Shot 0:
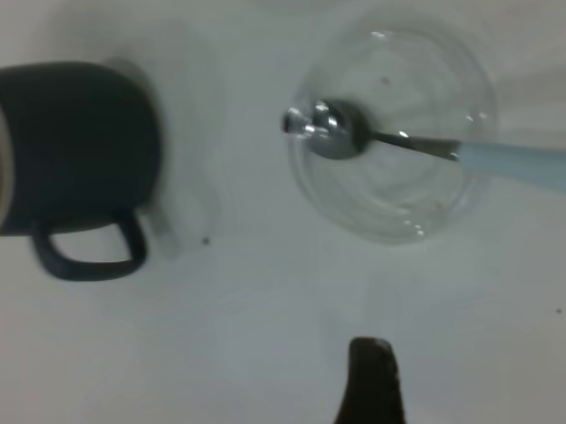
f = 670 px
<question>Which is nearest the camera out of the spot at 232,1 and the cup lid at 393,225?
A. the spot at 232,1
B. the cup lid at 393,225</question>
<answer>B</answer>
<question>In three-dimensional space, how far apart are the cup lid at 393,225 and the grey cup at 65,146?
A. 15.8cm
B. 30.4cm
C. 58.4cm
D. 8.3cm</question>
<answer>A</answer>
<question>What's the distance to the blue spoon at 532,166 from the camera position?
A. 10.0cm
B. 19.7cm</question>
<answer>B</answer>
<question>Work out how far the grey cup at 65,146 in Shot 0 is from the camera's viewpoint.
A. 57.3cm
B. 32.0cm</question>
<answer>B</answer>
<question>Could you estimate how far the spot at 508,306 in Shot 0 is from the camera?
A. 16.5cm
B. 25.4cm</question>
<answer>B</answer>
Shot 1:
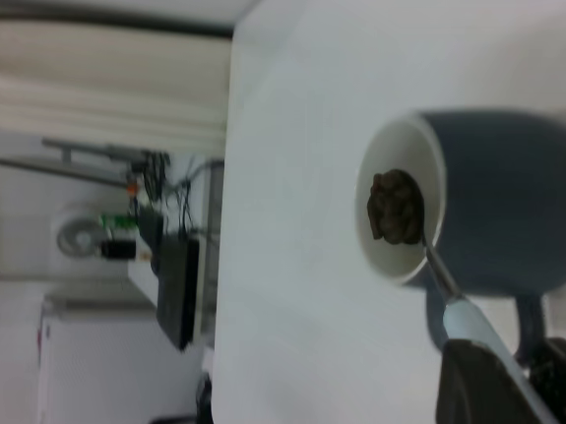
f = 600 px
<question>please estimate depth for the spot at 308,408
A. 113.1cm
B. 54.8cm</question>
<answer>B</answer>
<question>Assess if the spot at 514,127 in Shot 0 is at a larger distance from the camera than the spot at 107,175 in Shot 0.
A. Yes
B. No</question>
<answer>B</answer>
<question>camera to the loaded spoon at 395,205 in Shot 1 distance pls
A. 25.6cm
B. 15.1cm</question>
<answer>A</answer>
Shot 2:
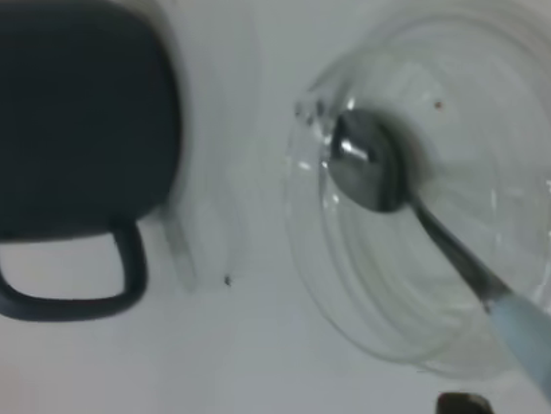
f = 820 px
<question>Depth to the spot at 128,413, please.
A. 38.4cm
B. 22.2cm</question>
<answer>A</answer>
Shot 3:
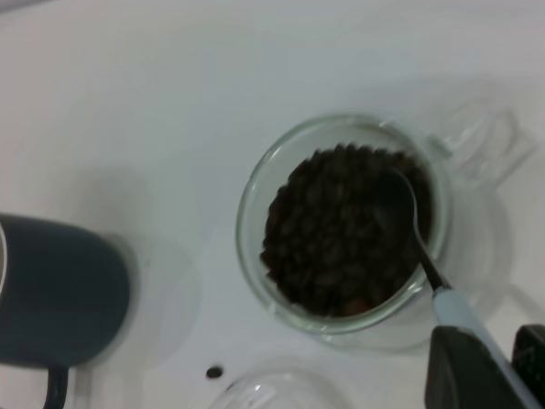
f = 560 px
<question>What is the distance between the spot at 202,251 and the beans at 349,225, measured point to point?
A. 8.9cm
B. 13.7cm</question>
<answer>B</answer>
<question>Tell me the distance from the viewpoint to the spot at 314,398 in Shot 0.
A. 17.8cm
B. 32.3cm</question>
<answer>B</answer>
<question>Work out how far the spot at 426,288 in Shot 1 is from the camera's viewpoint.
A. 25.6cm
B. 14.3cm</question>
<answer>A</answer>
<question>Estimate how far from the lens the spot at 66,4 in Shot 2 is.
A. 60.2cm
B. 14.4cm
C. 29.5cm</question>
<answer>C</answer>
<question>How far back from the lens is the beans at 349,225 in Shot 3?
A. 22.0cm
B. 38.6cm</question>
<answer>A</answer>
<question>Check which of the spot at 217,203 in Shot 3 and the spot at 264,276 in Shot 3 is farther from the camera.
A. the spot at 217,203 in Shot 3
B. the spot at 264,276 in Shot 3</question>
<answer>A</answer>
